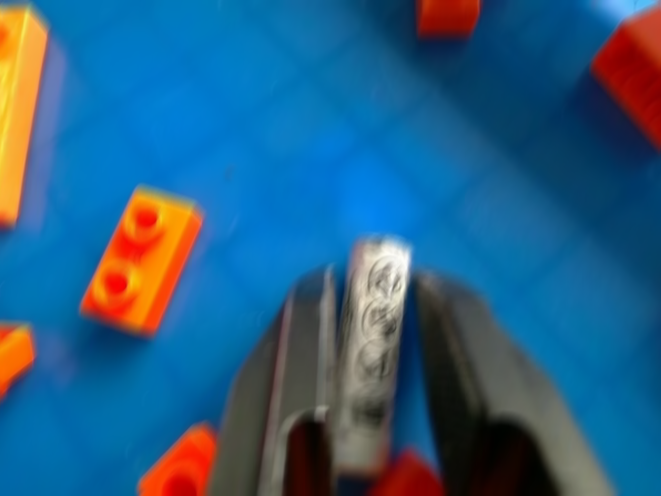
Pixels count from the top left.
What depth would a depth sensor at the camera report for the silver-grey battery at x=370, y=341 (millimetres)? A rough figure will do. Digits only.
89
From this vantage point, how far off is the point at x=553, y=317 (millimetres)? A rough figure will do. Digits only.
101
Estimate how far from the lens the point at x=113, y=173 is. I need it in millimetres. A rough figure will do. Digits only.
116
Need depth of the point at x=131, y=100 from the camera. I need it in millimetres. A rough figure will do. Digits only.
124
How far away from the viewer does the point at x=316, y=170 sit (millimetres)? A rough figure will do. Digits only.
115
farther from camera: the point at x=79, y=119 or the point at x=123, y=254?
point at x=79, y=119
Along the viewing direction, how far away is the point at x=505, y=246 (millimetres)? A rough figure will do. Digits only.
106
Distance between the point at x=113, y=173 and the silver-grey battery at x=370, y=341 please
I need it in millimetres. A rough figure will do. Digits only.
82
